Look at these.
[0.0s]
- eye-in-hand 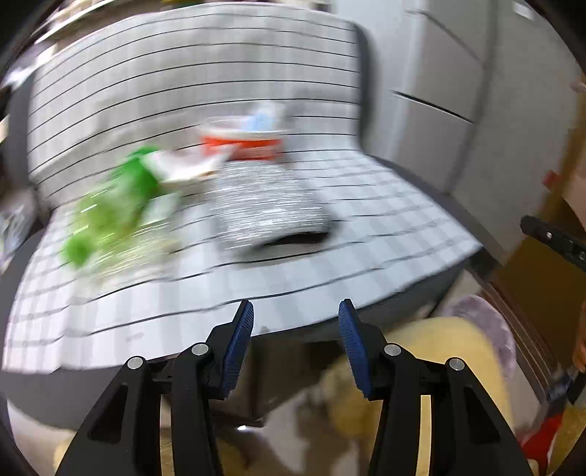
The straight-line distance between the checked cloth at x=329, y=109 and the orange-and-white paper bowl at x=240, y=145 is 24.6 cm.
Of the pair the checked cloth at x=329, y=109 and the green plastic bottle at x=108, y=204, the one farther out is the checked cloth.
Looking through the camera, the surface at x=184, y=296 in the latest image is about 16.2 cm away.
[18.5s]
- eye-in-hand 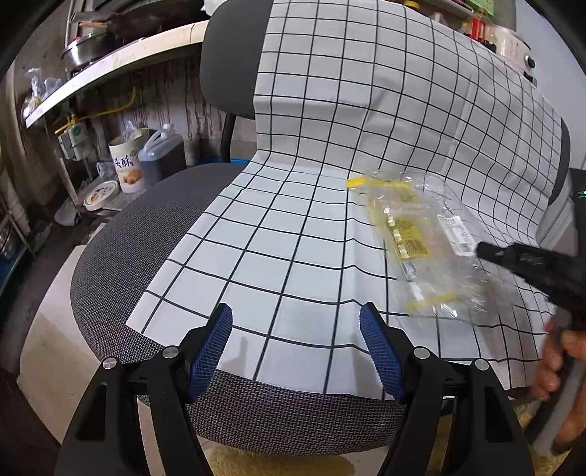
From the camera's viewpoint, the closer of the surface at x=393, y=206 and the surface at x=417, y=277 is the surface at x=417, y=277.
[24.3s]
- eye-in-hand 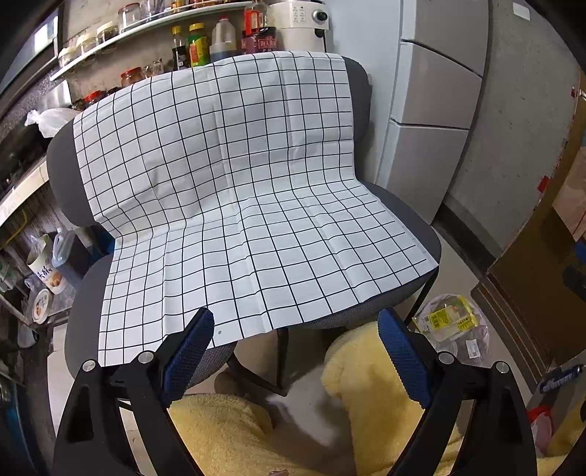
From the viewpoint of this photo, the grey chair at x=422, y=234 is 44.2 cm away.
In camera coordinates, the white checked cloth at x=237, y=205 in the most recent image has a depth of 53.7 cm.
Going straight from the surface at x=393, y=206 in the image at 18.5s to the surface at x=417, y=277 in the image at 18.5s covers 12.0 cm.
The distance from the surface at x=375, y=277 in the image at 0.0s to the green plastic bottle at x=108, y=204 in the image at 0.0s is 27.1 cm.
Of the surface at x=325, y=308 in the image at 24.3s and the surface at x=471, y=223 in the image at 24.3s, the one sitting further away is the surface at x=471, y=223 in the image at 24.3s.
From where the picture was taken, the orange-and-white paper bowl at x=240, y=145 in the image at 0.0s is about 28.8 cm away.
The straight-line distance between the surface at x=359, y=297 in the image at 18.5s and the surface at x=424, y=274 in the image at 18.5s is 7.9 cm.
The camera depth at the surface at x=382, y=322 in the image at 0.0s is 18.2 cm.
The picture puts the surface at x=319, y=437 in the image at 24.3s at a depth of 51.4 cm.
